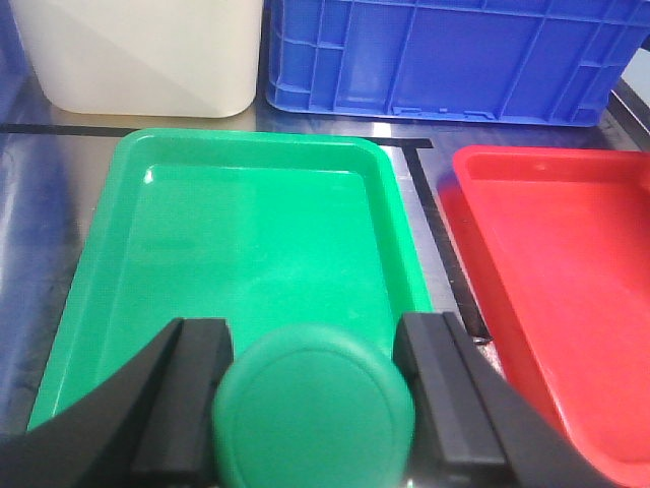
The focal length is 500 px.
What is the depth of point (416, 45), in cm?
52.9
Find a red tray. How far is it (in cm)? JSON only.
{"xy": [549, 224], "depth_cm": 49.7}
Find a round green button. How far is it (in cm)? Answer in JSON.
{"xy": [315, 406], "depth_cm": 8.8}
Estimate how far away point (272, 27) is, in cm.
52.3
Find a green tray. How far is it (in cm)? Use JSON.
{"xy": [265, 233], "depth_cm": 44.6}
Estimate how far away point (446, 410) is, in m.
0.085
